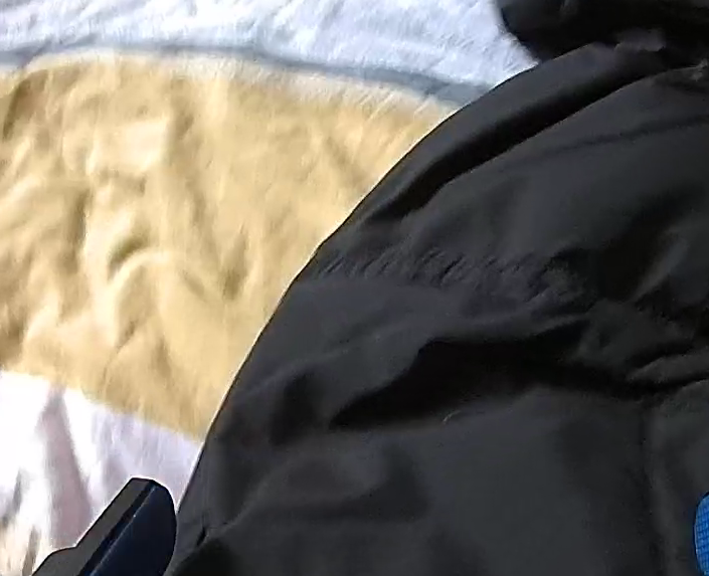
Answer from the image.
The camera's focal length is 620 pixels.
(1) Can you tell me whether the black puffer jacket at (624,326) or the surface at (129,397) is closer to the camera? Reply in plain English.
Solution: Comparing the black puffer jacket at (624,326) and the surface at (129,397), the smaller distance from the camera belongs to the black puffer jacket at (624,326).
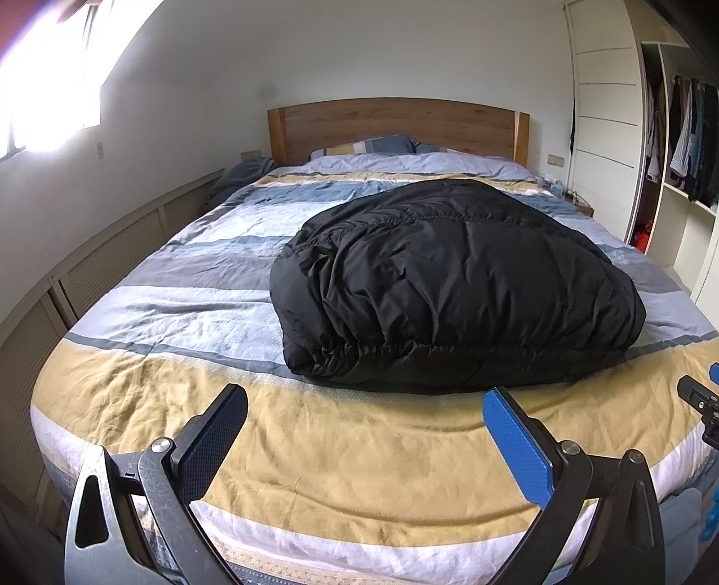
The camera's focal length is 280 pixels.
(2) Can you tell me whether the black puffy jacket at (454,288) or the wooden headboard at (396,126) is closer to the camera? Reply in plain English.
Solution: Comparing the black puffy jacket at (454,288) and the wooden headboard at (396,126), the smaller distance from the camera belongs to the black puffy jacket.
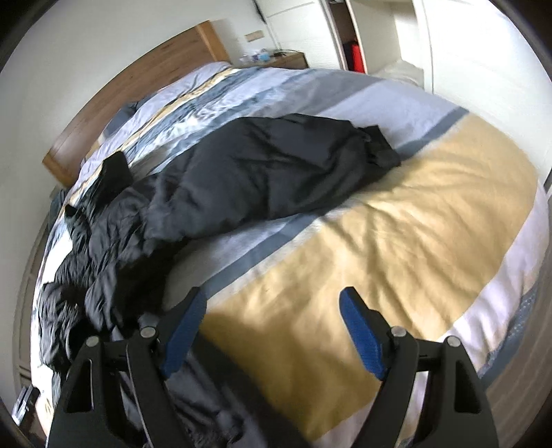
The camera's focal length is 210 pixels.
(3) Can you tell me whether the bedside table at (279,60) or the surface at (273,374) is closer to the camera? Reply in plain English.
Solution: Comparing the bedside table at (279,60) and the surface at (273,374), the smaller distance from the camera belongs to the surface at (273,374).
